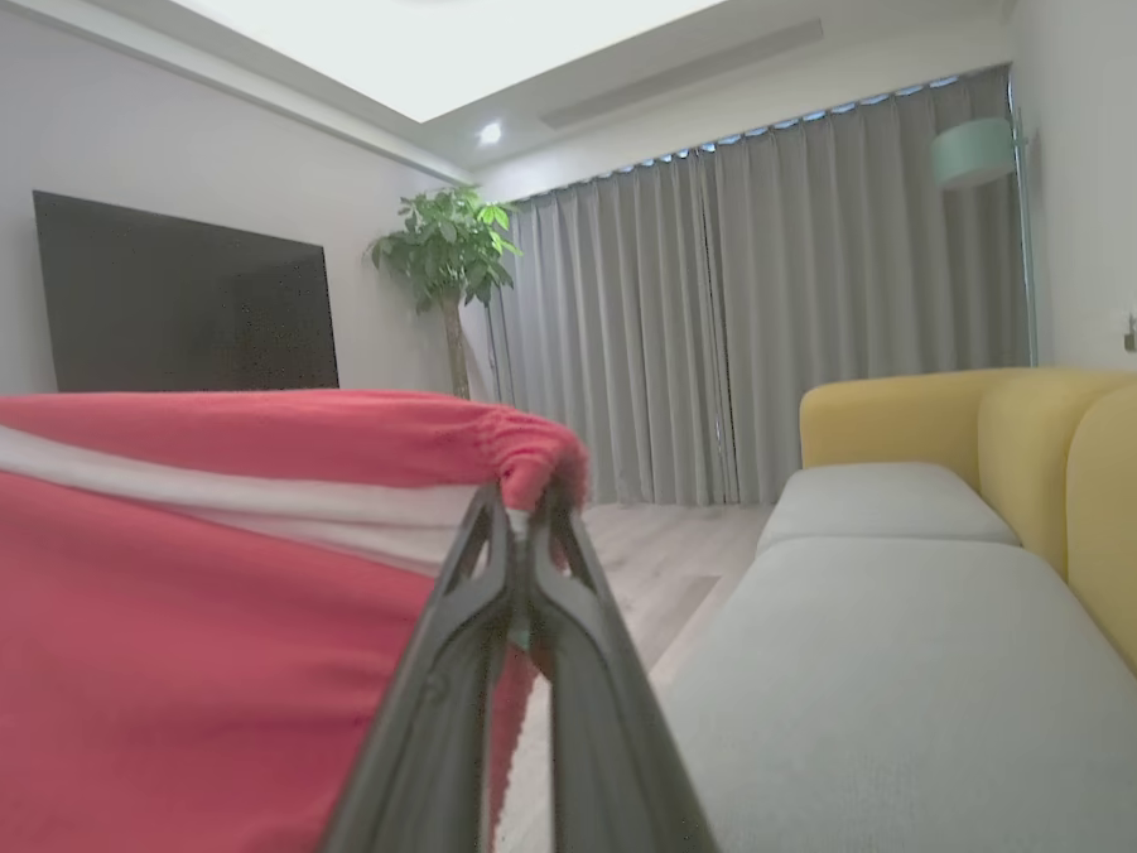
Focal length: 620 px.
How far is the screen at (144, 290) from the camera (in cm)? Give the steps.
Physical span ≈ 116.5 cm
Opposite edges: (44, 292), (326, 289)
Span in the image = √((326 - 44)² + (292 - 289)²) = 282 px
Depth = focal length × physical span / span in the image = 620 × 116.5 / 282 = 256.1 cm
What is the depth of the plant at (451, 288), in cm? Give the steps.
Physical span ≈ 70.4 cm
Opposite edges: (415, 311), (518, 248)
Span in the image = √((518 - 415)² + (311 - 248)²) = 121 px
Depth = focal length × physical span / span in the image = 620 × 70.4 / 121 = 360.7 cm
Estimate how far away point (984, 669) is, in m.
0.739
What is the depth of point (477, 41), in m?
2.920
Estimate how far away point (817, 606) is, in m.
0.994
